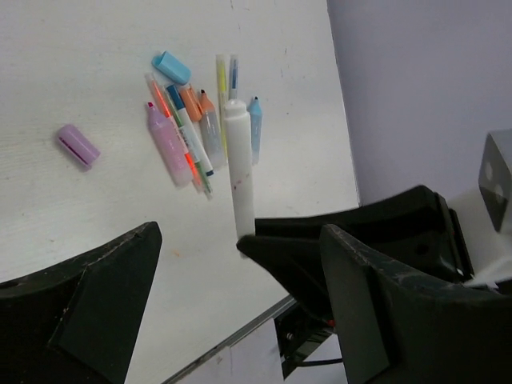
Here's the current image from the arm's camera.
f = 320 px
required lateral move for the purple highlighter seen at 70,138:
Left.
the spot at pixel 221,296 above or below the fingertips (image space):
Below.
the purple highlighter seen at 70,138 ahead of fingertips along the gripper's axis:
6 in.
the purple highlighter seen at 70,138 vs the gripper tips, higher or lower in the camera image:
Higher.
